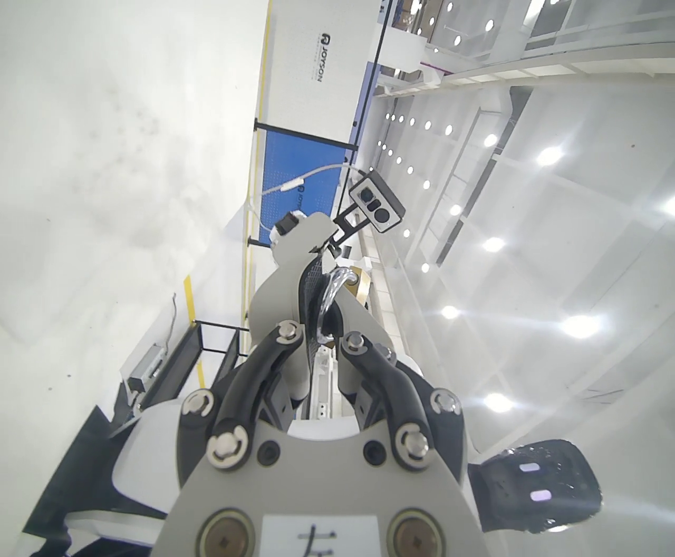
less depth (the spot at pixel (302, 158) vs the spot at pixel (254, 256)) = The spot at pixel (302, 158)
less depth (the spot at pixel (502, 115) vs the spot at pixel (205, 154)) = The spot at pixel (205, 154)
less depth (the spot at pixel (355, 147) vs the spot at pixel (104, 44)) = The spot at pixel (104, 44)
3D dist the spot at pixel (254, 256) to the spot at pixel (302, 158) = 1.71 meters
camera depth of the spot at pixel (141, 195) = 0.25 meters
